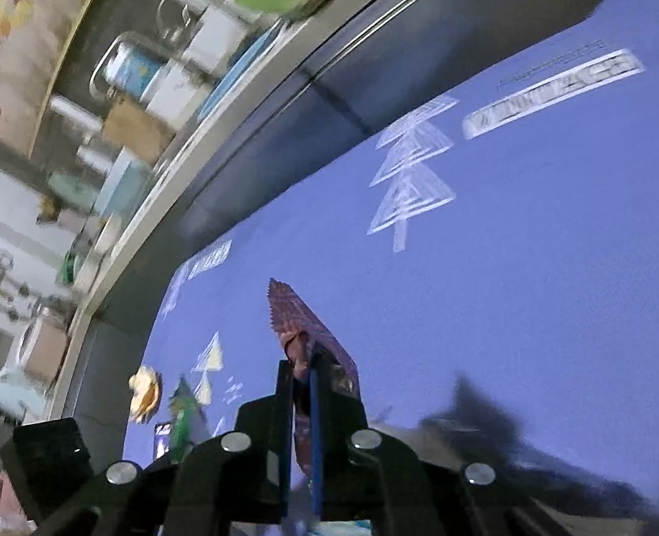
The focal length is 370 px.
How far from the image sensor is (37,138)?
1.124 m

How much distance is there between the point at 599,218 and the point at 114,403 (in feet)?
4.361

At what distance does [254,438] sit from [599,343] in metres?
0.177

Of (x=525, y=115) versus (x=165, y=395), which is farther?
(x=165, y=395)

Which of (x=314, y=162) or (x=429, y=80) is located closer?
(x=429, y=80)

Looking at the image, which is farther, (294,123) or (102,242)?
(102,242)

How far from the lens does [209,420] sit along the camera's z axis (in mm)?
399

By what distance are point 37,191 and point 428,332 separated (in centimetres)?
188.2

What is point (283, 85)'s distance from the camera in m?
0.542

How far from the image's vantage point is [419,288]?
0.263m

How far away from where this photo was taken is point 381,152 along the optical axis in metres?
0.379

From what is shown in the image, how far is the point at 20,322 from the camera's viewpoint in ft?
4.077

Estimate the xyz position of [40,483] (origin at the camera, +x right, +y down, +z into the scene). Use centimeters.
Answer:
(-20.5, 15.5, 16.4)

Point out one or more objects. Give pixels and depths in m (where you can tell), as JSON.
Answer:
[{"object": "orange scrap", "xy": [144, 388], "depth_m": 0.567}, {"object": "small dark wrapper", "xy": [163, 436], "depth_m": 0.460}, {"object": "shiny pink-red wrapper", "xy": [298, 317]}]

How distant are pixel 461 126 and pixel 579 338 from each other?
0.216 metres

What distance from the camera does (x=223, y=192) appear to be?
0.719 meters

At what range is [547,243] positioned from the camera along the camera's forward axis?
0.199m

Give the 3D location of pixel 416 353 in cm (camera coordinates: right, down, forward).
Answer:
(6.0, 5.8, 24.0)
